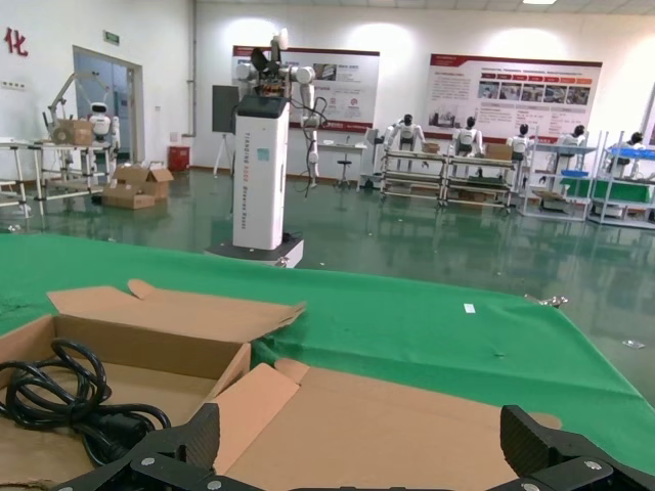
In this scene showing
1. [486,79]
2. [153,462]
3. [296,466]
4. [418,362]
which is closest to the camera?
[153,462]

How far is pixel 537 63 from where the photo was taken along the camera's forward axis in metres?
6.007

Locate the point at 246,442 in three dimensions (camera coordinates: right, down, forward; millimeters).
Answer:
(-70, 163, 334)

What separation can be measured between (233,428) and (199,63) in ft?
24.725

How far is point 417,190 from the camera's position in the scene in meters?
6.260

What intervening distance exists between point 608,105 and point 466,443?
7316 millimetres

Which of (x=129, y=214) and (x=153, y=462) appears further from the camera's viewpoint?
(x=129, y=214)

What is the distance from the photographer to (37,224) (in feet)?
12.274

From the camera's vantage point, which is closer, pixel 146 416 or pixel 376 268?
pixel 146 416

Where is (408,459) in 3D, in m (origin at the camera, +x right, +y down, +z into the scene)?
(0.069, 0.185, 0.347)

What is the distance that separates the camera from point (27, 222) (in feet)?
12.329

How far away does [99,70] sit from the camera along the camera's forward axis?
5520 mm

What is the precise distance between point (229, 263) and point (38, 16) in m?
5.614

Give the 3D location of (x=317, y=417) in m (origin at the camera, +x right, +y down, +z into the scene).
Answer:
(-0.012, 0.167, 0.391)

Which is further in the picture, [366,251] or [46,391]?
[366,251]

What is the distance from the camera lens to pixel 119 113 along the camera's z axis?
594.4cm

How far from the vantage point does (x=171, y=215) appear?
14.698 feet

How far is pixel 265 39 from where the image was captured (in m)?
6.469

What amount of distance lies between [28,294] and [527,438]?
2.422 ft

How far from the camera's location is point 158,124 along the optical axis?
6.441 metres

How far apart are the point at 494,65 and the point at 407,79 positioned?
4.315 feet

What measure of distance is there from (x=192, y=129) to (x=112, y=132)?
2136mm

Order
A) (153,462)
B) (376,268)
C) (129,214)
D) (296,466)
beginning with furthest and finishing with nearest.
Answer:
(129,214) → (376,268) → (296,466) → (153,462)
